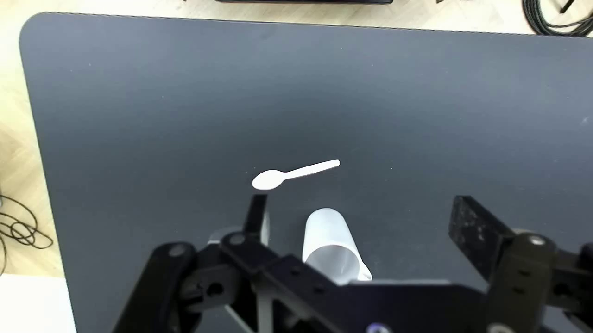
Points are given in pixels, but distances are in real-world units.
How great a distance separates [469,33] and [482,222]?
46.0 centimetres

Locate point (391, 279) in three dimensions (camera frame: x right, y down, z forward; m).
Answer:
(0.172, 0.206, 0.630)

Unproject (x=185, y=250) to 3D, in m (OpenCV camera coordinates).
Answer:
(-0.036, 0.026, 0.108)

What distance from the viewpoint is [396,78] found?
0.52 meters

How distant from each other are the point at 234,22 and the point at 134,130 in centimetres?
23.5

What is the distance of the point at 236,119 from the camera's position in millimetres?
539

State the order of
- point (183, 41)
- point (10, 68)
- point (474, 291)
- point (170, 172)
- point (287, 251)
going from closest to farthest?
point (474, 291) < point (183, 41) < point (170, 172) < point (287, 251) < point (10, 68)

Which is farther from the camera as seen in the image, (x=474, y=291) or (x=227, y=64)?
(x=227, y=64)

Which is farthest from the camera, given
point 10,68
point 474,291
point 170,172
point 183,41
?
point 10,68

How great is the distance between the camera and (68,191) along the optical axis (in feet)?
1.92

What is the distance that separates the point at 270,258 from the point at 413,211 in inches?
20.84

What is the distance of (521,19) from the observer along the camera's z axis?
1.15 meters

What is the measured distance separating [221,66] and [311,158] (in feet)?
0.66

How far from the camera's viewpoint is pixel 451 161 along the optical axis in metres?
0.56

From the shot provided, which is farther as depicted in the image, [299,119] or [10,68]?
[10,68]

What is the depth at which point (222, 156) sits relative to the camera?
21.99 inches

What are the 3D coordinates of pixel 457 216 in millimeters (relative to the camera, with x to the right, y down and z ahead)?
(73, 22, 155)

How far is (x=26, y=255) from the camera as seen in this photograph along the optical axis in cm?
149.2

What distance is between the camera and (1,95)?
128.8cm

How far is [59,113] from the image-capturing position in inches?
21.33

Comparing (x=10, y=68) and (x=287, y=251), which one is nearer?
(x=287, y=251)

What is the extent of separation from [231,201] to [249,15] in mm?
819

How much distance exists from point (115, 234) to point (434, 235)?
0.57 meters
